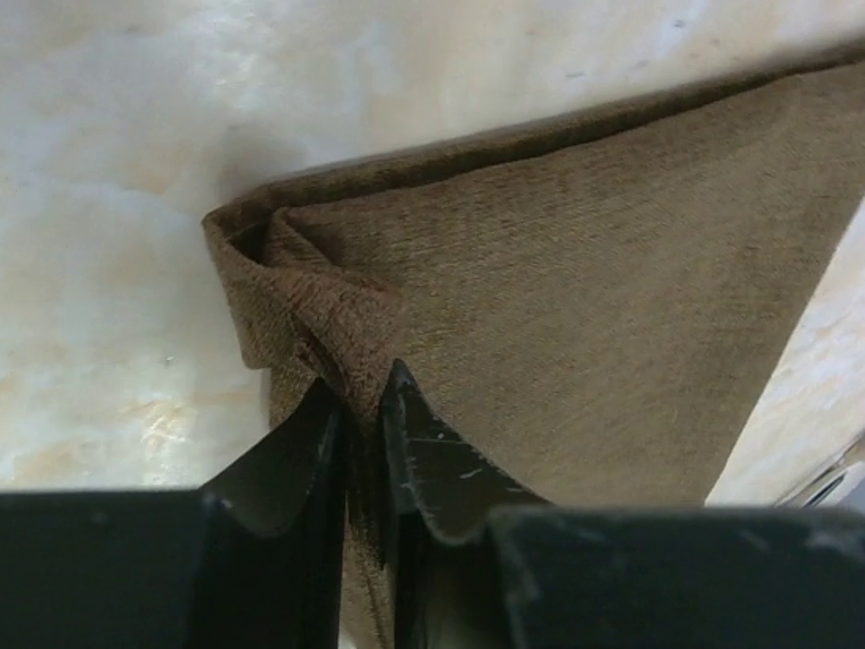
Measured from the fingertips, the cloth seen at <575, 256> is 0.070 m away.
